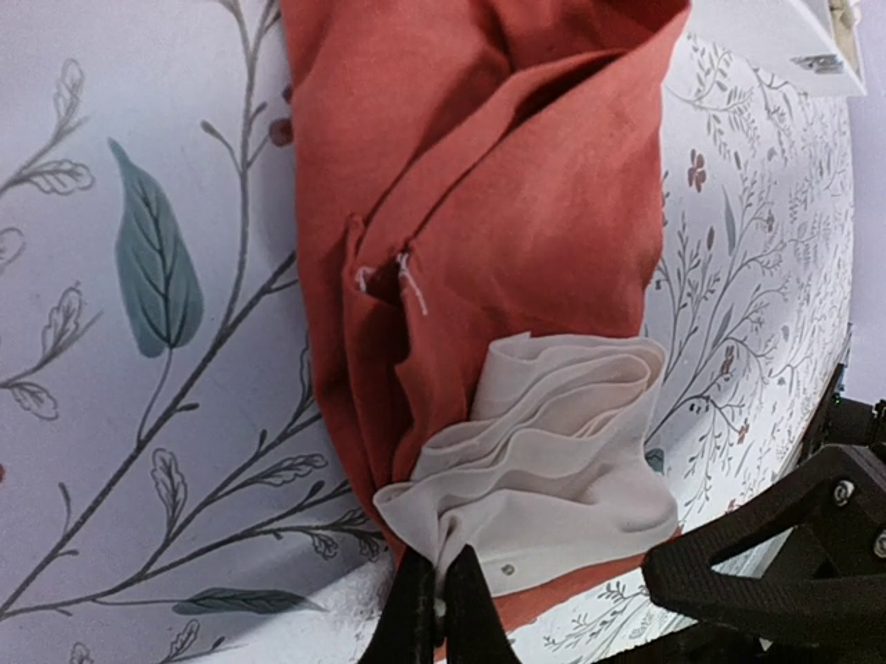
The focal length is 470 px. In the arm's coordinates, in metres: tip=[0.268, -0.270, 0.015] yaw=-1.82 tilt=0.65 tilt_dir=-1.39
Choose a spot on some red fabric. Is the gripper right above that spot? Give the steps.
Red fabric: at (478, 134)
Where the gripper would land: (409, 535)
Gap right in the image ≈ 0.004 m
Gap up in the image ≈ 0.086 m
Image right, in the arm's axes = (cos(yaw), sin(yaw)) = (cos(-1.82), sin(-1.82)) = (-0.247, -0.969)
Image up, in the arm's axes = (-sin(yaw), cos(yaw)) = (0.969, -0.247)
Move = gap right · image right + gap up · image up = 0.004 · (-0.247, -0.969) + 0.086 · (0.969, -0.247) = (0.082, -0.025) m
Target = tip + move = (0.268, -0.270) + (0.082, -0.025) = (0.350, -0.295) m
Length of the move = √(0.082² + (-0.025)²) = 0.086 m
Lined up (within 0.02 m)? 0.086 ≥ 0.02, so no
